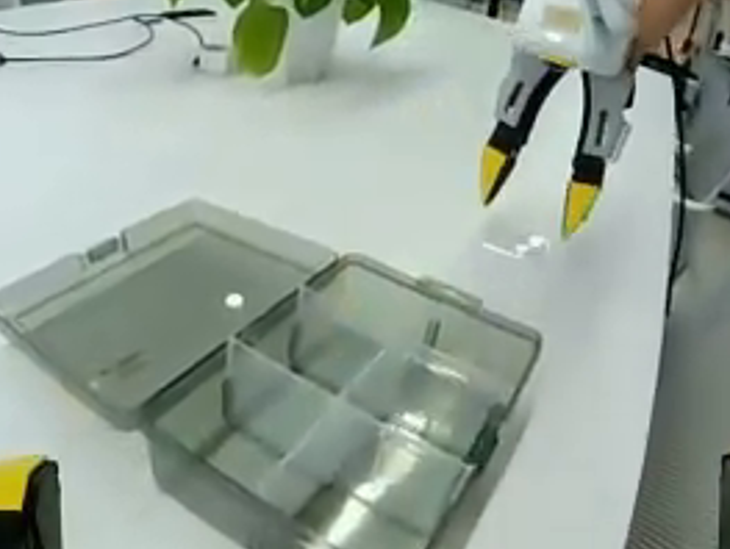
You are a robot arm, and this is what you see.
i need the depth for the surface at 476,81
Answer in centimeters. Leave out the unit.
90.6
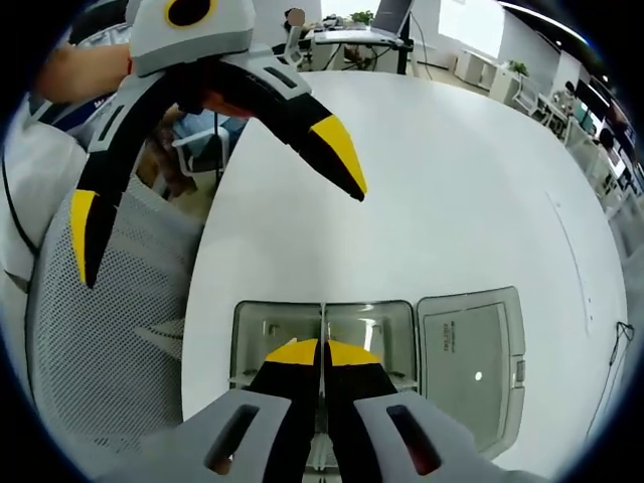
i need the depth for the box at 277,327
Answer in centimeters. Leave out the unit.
16.2
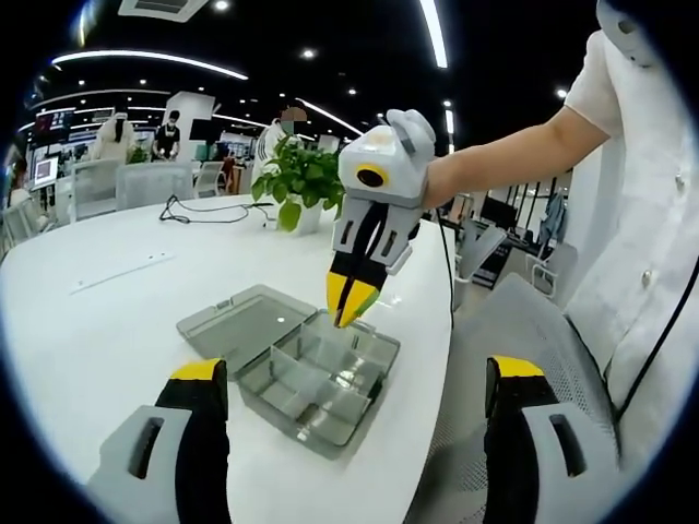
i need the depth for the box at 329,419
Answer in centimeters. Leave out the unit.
19.1
